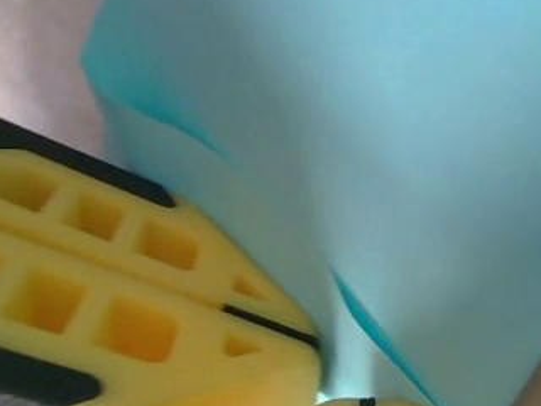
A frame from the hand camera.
<question>Between the paper at (501, 26) and pixel (254, 391), what's the distance?</question>
<answer>0.057 m</answer>
<question>Between pixel (27, 156) and pixel (90, 366), what's the distance?</question>
<answer>0.045 m</answer>
<question>Between pixel (65, 114) and pixel (291, 53), what's the distance?</question>
<answer>0.078 m</answer>
